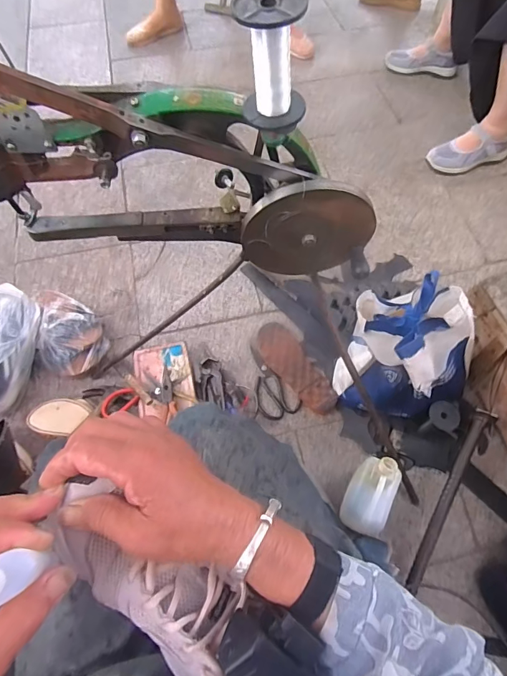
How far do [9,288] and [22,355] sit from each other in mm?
158

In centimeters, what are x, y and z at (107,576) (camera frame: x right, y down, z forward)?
(-10.1, 16.5, 29.1)

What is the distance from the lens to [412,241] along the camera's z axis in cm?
108.0

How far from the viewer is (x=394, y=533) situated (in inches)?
30.49

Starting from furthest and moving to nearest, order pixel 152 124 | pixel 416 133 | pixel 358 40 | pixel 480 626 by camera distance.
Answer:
pixel 358 40, pixel 416 133, pixel 480 626, pixel 152 124

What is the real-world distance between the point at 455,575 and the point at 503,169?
108.6 centimetres

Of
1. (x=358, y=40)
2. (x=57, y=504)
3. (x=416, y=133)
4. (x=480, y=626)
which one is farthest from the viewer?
(x=358, y=40)

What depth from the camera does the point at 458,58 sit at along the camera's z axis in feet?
4.314

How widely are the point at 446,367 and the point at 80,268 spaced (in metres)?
0.927

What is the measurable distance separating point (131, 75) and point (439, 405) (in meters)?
1.516

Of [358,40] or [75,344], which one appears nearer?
[75,344]

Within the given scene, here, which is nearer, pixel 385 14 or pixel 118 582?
pixel 118 582

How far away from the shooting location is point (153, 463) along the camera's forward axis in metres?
0.259

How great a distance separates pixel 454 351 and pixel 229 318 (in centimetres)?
51.2

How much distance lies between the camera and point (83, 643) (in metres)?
0.383

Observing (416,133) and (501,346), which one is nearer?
(501,346)

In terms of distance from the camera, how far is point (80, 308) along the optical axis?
3.416 ft

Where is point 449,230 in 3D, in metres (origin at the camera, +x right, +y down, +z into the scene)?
(0.510, -0.280, 1.079)

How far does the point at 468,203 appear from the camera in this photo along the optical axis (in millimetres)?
1111

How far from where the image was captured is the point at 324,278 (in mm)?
1024

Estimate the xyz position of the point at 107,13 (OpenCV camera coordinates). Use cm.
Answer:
(-58.7, -130.6, 172.1)

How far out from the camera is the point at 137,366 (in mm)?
927

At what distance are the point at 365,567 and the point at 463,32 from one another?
1524 millimetres
